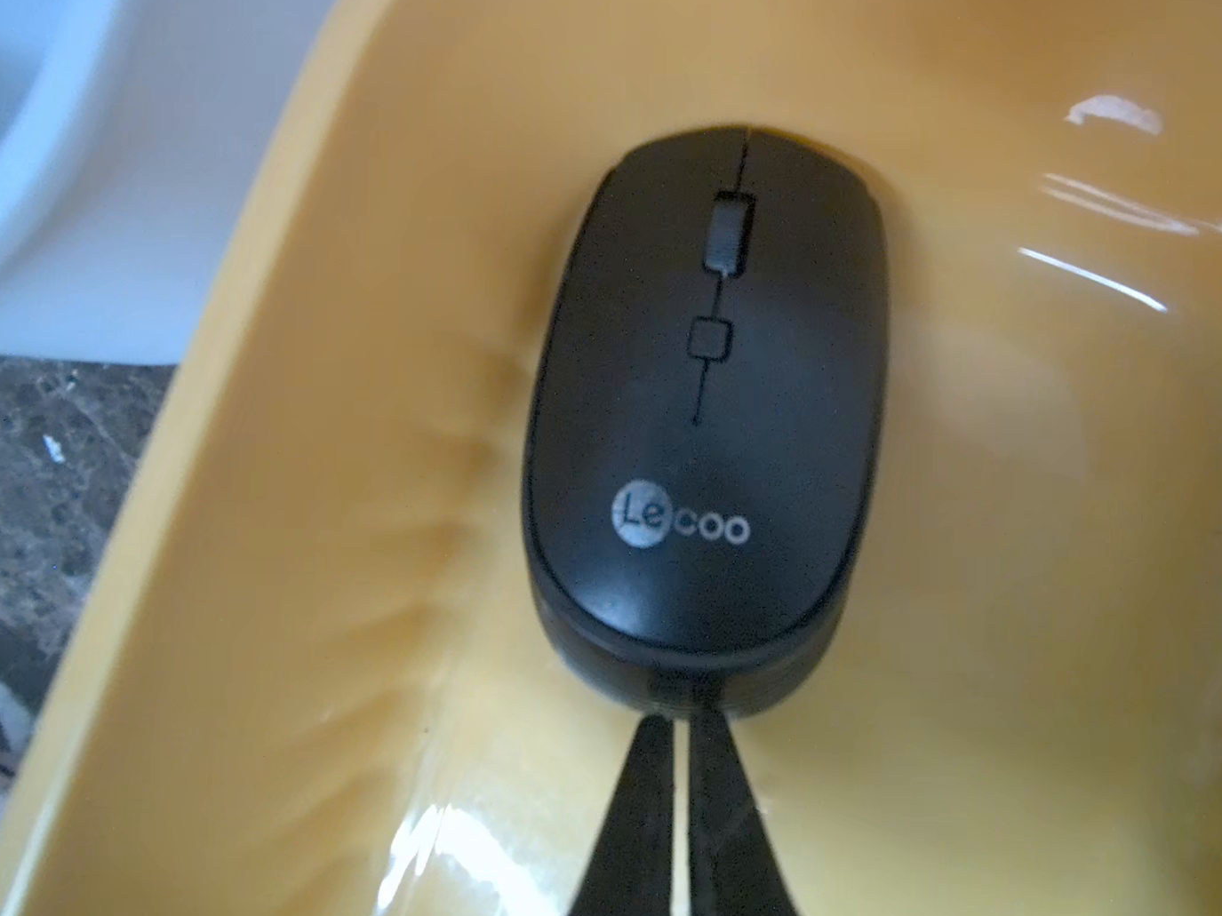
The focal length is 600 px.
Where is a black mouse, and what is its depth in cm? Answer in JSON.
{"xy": [709, 387], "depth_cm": 9.1}
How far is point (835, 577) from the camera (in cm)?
8.7
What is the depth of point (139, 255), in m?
0.086
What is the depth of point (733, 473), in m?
0.088
